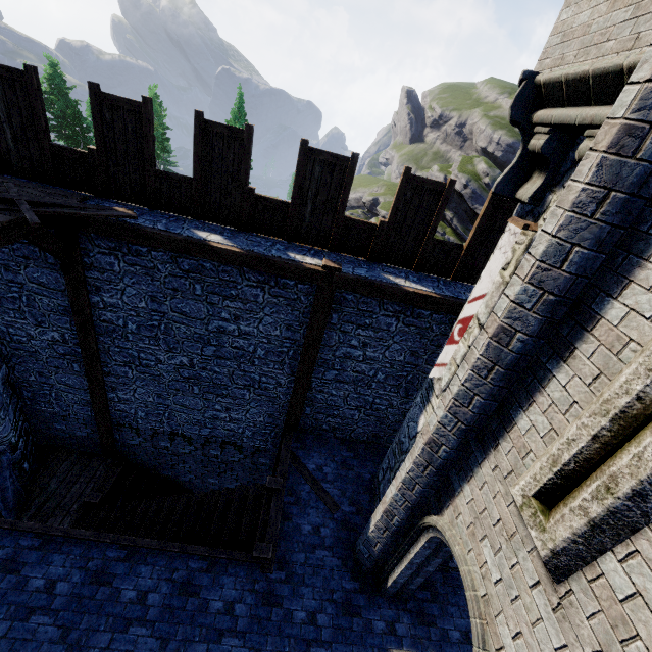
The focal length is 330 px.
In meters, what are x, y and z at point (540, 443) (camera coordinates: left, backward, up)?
(-2.25, -3.42, -1.23)

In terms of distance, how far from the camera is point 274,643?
553cm

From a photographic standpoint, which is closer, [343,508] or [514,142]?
[343,508]

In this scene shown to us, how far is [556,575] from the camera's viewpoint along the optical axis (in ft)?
9.50

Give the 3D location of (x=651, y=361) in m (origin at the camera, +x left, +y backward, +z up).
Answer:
(-2.41, -2.41, -0.27)

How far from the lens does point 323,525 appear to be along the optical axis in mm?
7292

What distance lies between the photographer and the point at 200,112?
19.9 ft

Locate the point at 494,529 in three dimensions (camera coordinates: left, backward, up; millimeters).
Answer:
(-1968, -3811, -2376)

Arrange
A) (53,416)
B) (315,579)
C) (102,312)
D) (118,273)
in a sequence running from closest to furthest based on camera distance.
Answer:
(315,579) → (118,273) → (102,312) → (53,416)

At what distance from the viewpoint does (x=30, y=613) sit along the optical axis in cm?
517

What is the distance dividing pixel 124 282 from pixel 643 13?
8299mm

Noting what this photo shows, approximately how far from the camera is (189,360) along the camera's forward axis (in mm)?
8050

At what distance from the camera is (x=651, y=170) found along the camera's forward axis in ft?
8.60

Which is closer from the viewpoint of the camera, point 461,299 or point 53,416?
point 461,299

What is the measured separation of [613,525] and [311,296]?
5.59 metres

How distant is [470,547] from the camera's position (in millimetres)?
4140

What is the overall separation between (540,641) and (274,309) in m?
6.15

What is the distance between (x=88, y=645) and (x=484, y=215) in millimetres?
10260

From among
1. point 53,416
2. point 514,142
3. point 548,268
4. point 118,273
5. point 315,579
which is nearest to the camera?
point 548,268

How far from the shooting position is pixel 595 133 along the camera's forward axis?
10.3 ft

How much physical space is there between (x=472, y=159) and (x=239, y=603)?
5833cm

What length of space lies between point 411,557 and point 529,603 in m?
2.75

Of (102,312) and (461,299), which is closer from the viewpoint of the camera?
(461,299)
